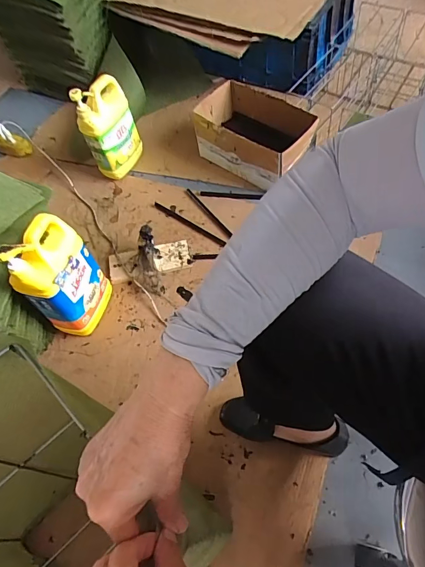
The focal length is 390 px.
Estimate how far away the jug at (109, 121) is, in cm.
99.0
